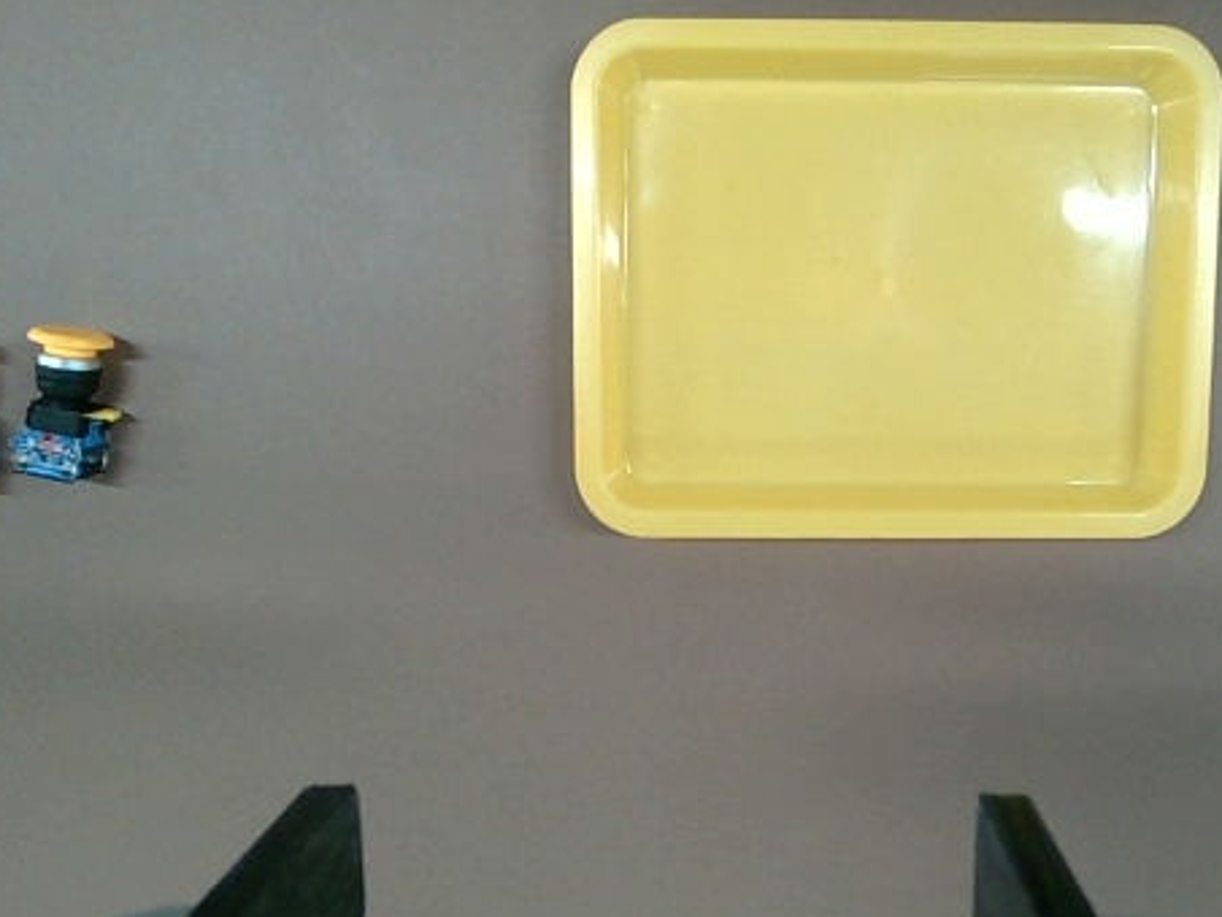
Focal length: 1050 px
The yellow tray at x=893, y=266 measures 13.3 inches across.
